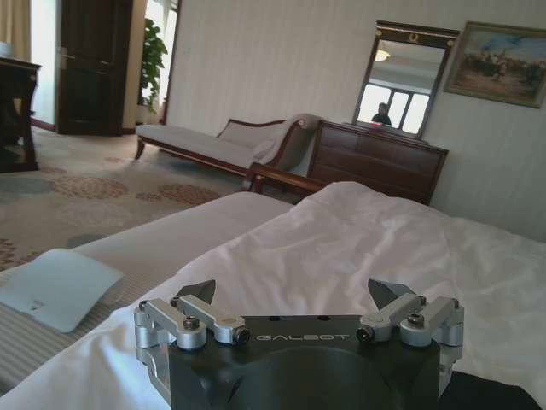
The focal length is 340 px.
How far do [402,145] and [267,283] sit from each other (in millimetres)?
2712

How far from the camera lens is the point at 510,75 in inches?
115.74

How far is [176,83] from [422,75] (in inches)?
109.84

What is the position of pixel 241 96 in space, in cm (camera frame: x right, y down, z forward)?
(-38.7, -130.1, 386.2)

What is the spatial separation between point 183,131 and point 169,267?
3.182 m

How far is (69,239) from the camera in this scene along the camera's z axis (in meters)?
1.785

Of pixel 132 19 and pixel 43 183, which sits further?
pixel 132 19

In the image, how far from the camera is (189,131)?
3.977 m

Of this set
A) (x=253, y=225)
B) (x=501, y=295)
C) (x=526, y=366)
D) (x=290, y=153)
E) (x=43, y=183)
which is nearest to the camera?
(x=526, y=366)

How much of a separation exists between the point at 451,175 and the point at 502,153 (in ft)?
1.507

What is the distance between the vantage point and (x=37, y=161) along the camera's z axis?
9.387ft

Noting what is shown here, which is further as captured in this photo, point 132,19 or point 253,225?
point 132,19

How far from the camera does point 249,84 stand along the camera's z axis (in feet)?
12.473

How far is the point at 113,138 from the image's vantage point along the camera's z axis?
434.9cm

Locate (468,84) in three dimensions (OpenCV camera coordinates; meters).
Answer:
(1.775, -1.147, 3.060)

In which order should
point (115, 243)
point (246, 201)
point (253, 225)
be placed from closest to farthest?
point (115, 243)
point (253, 225)
point (246, 201)

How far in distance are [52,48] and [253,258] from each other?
14.231 ft

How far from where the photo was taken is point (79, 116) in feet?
13.401

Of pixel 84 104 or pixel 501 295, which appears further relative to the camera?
pixel 84 104

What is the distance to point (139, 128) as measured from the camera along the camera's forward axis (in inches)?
140.11

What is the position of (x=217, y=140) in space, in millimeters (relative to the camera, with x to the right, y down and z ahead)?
(-638, -764, 3733)

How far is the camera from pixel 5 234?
168.2cm

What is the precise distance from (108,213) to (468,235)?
2.043 meters
